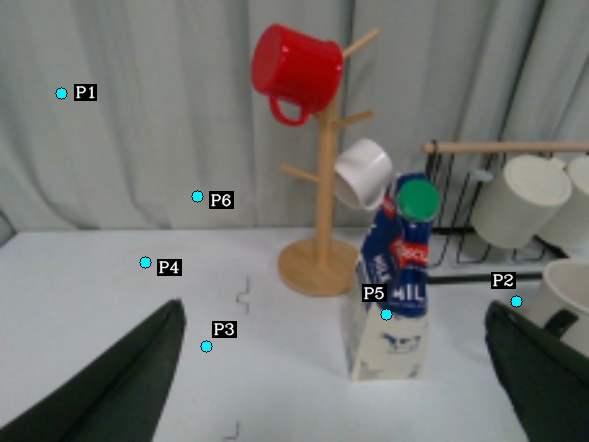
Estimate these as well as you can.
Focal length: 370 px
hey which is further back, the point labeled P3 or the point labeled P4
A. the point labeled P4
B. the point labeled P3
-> A. the point labeled P4
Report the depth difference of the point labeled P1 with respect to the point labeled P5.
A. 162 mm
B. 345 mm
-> A. 162 mm
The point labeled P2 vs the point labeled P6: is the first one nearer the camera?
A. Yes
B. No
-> A. Yes
